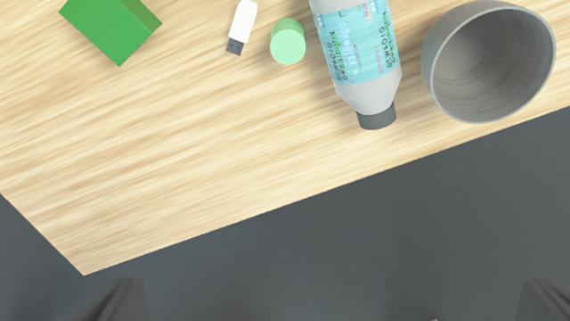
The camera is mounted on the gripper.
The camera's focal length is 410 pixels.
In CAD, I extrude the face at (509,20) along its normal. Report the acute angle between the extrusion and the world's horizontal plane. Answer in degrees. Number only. 18
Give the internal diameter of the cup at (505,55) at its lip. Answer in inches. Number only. 3.0
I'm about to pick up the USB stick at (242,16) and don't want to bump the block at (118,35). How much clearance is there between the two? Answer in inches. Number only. 2.0
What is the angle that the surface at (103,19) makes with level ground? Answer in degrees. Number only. 0
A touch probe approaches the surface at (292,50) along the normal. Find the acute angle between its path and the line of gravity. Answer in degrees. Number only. 0
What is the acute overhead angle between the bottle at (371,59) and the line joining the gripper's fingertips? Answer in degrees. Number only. 71
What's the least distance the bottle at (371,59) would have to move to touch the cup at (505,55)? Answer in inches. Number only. 0.5
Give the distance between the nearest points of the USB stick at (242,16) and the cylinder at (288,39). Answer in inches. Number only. 0.6
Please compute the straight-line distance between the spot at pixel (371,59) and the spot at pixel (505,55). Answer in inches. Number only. 4.5
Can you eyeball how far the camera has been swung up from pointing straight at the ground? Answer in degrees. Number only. 32
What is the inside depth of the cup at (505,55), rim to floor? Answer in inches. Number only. 2.3
